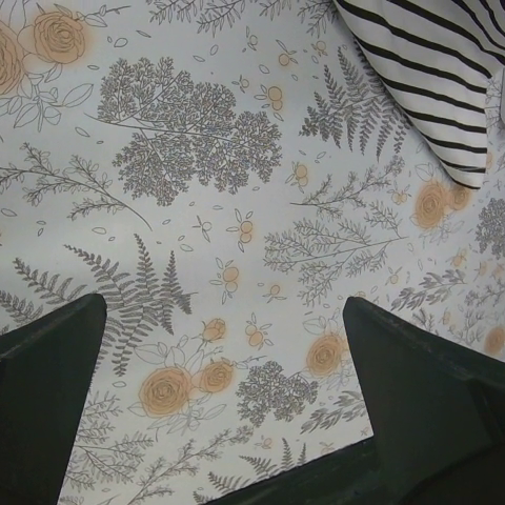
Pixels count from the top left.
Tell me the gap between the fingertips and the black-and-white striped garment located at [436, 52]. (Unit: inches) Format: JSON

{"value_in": 12.3}

